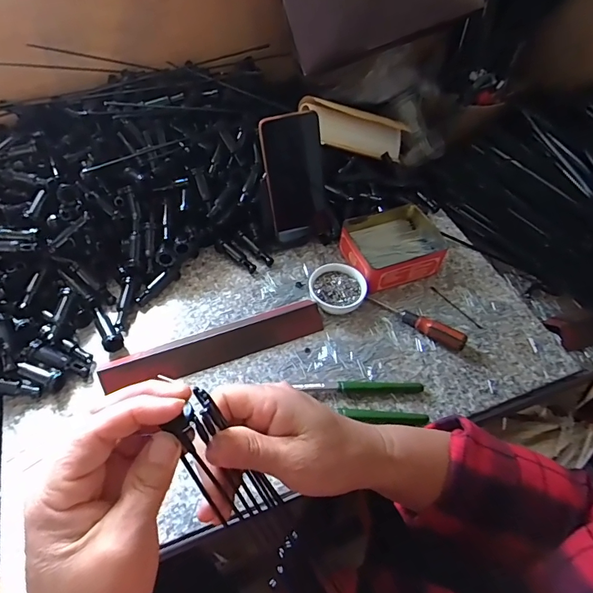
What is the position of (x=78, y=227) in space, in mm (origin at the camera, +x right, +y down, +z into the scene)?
(-270, -85, 522)

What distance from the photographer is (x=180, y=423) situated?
220 millimetres

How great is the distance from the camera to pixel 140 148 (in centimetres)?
60.5

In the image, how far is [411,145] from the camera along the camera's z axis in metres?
0.75

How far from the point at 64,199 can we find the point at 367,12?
1.567 ft

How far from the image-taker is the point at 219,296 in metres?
0.56

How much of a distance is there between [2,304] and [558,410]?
3.337 feet

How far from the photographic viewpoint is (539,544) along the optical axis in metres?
0.30

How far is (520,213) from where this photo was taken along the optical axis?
641 mm

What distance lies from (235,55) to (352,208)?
1.055 ft

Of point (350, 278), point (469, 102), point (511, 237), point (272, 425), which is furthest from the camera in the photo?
point (469, 102)

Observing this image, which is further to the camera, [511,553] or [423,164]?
[423,164]

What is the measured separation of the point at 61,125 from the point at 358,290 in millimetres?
481

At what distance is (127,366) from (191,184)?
256 mm

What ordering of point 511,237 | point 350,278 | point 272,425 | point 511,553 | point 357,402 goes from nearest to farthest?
point 272,425
point 511,553
point 357,402
point 350,278
point 511,237

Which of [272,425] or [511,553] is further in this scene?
[511,553]

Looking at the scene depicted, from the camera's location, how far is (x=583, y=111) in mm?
667

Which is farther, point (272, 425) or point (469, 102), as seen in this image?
point (469, 102)

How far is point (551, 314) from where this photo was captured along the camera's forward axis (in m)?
0.59

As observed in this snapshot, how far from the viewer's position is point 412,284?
1.925 ft

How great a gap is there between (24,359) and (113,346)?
0.09 meters

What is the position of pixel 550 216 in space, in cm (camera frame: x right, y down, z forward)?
(37.5, -11.9, 62.4)

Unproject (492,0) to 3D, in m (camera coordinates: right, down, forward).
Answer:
(0.312, -0.471, 0.673)
